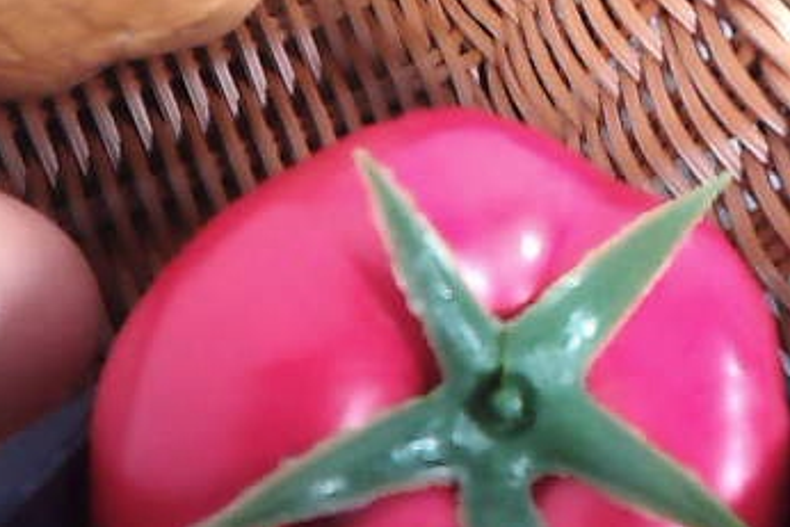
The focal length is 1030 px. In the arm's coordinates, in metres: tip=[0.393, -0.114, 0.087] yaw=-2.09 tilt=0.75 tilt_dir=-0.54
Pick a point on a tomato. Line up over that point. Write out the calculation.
Tomato: at (450, 434)
Spot straight below the gripper: (452, 407)
Gap right in the image ~ -0.001 m
Gap up in the image ~ -0.006 m
Image right, in the arm's axes = (cos(yaw), sin(yaw)) = (cos(-2.09), sin(-2.09)) = (-0.496, -0.868)
Image up, in the arm's axes = (-sin(yaw), cos(yaw)) = (0.868, -0.496)
Move = gap right * image right + gap up * image up = -0.001 * (-0.496, -0.868) + (-0.006) * (0.868, -0.496) = (-0.005, 0.004) m
Goal = tip + move = (0.393, -0.114) + (-0.005, 0.004) = (0.388, -0.110) m
Length of the move = sqrt((-0.005)**2 + 0.004**2) = 0.006 m
Lined up before moving (within 0.02 m)? 0.006 < 0.02, so yes
